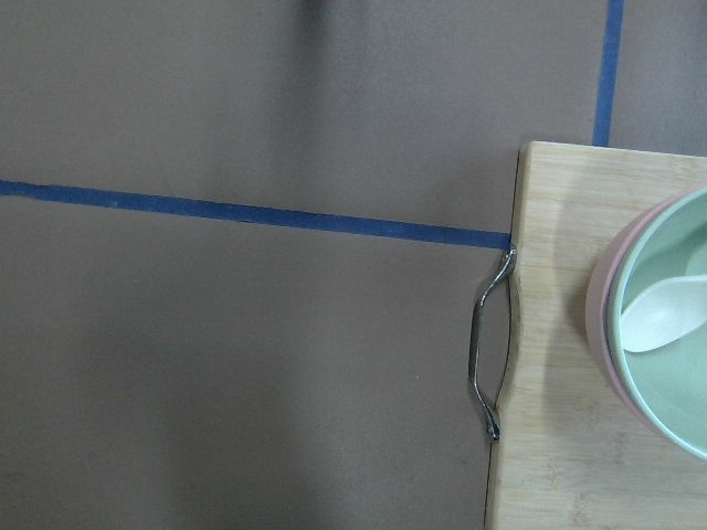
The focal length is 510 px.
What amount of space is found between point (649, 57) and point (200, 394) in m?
0.344

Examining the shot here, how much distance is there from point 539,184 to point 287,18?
0.589 ft

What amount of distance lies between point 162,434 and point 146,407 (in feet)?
0.062

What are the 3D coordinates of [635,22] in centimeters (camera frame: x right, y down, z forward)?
(17.4, -14.9, 31.5)

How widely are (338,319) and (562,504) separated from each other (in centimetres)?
17.3

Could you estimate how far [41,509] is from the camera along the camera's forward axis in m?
0.305

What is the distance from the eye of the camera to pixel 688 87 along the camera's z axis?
0.317 meters

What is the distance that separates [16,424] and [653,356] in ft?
1.213

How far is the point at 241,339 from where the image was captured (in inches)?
12.13

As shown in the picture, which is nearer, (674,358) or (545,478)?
(674,358)

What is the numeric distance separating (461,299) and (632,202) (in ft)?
0.377

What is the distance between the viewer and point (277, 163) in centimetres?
30.7

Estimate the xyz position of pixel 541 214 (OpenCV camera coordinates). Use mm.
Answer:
(110, -29, 300)

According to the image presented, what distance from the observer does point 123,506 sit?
1.008 ft

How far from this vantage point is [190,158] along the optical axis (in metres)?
0.304

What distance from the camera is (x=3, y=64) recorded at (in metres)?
0.299

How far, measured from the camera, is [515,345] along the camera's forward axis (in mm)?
306

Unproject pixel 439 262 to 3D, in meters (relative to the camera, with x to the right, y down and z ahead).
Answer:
(0.051, -0.001, 0.312)

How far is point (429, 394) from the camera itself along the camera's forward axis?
0.314 meters
